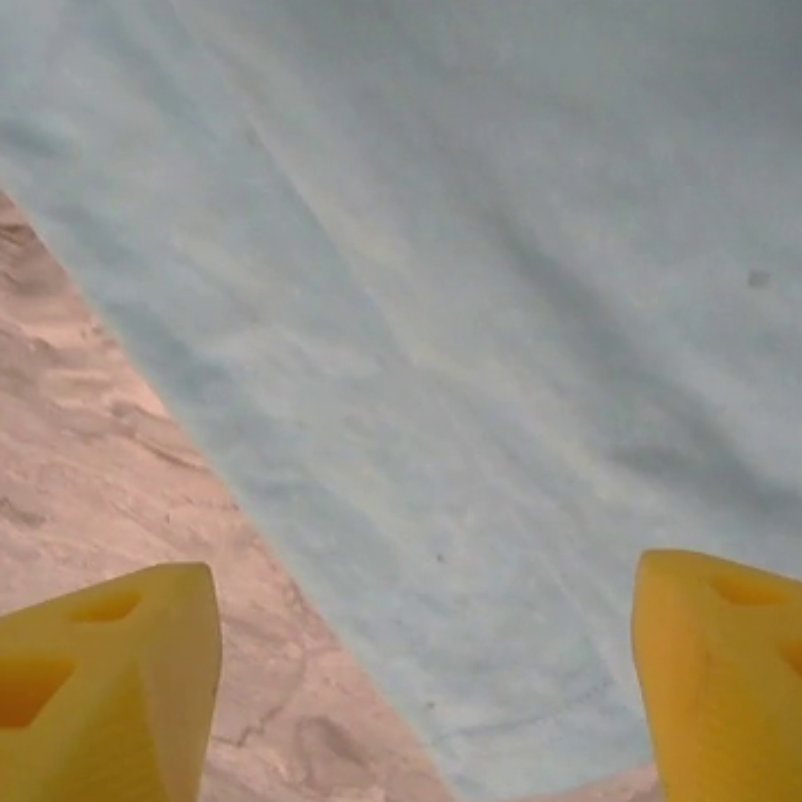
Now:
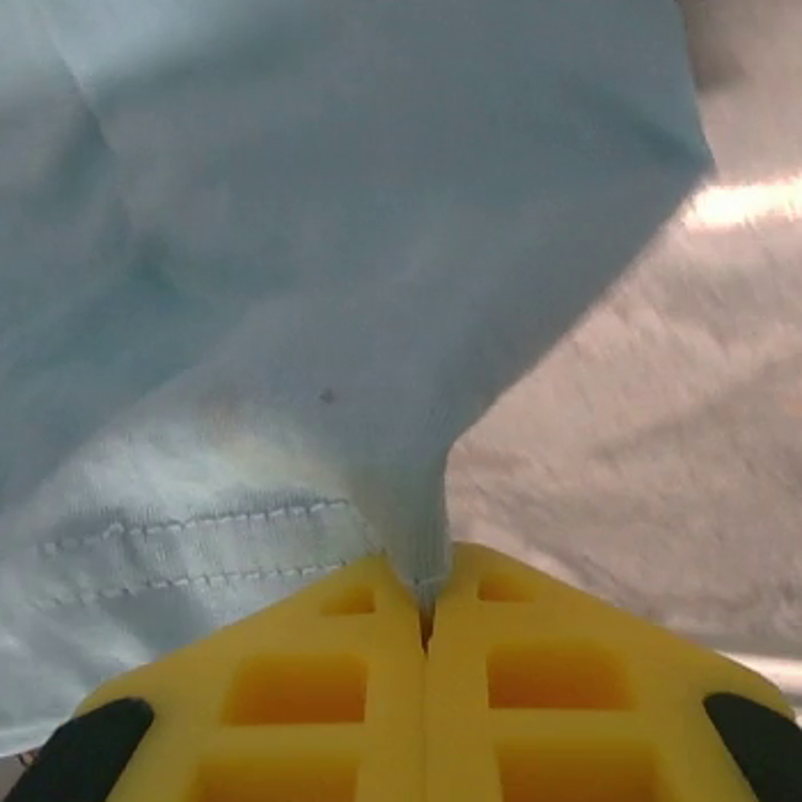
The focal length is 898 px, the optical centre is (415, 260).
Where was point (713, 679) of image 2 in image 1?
on the gripper
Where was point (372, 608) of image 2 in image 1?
on the gripper
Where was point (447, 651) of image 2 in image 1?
on the gripper
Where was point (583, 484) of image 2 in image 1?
out of view
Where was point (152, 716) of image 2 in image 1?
on the gripper
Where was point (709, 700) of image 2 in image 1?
on the gripper
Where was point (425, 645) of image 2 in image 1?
on the gripper
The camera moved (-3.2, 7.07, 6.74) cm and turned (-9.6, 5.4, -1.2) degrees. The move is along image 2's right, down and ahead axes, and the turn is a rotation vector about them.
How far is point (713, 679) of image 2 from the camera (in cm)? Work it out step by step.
In image 1: it moves with the camera, so can't triangulate
Estimated depth: about 6.5 cm
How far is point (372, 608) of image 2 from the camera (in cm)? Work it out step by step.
In image 1: it moves with the camera, so can't triangulate
Estimated depth: about 8.1 cm
